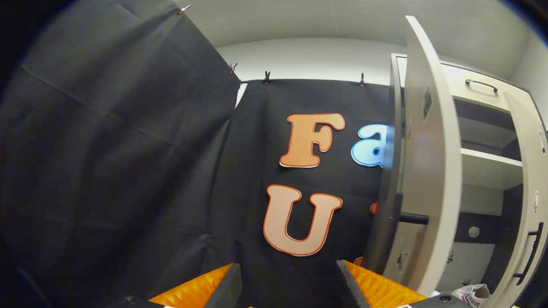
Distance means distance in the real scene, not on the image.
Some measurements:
Pixel column 357, row 216 and pixel column 318, row 35 are 71.3 inches apart.
Pixel column 306, row 153 appears at a camera distance of 34.8 inches.
When pixel column 123, row 138 and pixel column 357, row 216 are compared by camera distance, the farther is pixel column 357, row 216.
Out of pixel column 135, row 230 and pixel column 345, row 48, the one further from the camera is pixel column 345, row 48.
